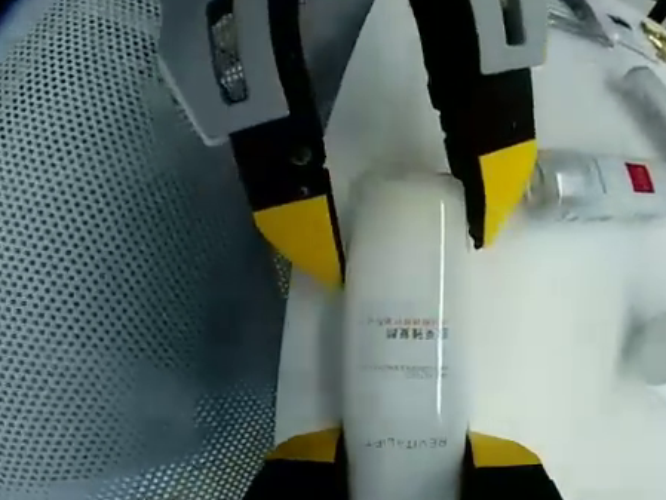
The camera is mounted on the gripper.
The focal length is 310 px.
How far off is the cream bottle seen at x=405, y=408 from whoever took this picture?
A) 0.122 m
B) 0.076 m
B
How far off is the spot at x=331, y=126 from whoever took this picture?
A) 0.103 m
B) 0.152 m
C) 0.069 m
B
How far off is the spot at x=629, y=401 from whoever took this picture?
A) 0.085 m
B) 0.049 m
A
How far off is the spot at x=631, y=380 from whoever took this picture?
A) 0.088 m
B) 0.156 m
A
